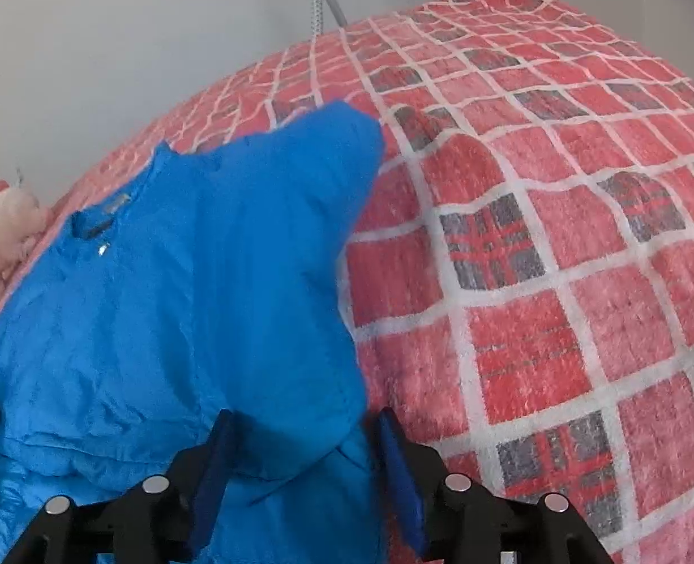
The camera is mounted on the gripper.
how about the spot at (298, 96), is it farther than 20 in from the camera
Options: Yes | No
No

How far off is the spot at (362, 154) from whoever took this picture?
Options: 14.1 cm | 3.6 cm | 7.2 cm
14.1 cm

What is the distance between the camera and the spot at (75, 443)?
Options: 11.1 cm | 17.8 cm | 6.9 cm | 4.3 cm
11.1 cm

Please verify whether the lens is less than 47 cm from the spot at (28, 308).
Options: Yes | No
Yes

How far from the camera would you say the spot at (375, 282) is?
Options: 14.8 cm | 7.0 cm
14.8 cm

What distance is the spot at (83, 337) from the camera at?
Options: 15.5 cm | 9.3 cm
15.5 cm

